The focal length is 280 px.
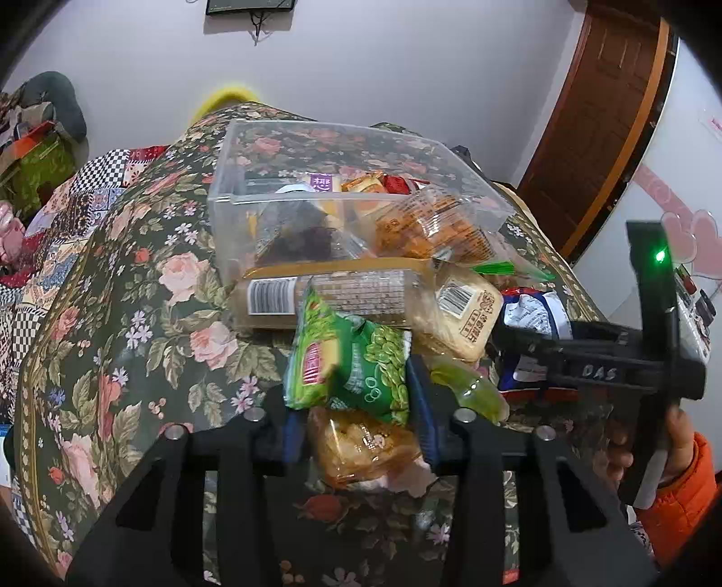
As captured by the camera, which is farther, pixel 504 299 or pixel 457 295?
pixel 504 299

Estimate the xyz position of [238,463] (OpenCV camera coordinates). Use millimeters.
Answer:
(-31, 43, 54)

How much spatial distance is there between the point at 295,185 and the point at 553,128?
2239mm

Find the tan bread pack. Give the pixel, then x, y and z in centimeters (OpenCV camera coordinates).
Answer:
[465,311], at (6.7, 1.3, 17.0)

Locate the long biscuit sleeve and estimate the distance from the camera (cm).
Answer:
[334, 295], 14.1 cm

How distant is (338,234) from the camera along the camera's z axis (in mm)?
186

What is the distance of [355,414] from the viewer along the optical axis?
0.366 ft

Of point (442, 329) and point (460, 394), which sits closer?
point (460, 394)

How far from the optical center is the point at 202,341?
159 millimetres

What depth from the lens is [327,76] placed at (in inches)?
41.84

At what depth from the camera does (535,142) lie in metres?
1.633

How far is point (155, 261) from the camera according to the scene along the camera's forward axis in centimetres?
18.3

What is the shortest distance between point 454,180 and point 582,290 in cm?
24.3

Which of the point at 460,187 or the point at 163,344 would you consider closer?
the point at 163,344

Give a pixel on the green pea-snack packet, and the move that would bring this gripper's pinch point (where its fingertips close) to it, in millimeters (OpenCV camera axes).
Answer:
[357,366], offset (-1, -8, -34)

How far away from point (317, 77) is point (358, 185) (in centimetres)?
125.1

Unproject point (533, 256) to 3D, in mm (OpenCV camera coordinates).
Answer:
(226, -46, 314)

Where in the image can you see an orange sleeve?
[682,501]

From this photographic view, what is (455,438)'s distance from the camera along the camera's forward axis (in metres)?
0.070

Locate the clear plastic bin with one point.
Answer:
(235, 180)

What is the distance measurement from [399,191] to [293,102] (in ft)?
4.138

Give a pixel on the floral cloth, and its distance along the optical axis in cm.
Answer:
[136, 315], 15.1 cm

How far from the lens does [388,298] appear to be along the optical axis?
135 millimetres
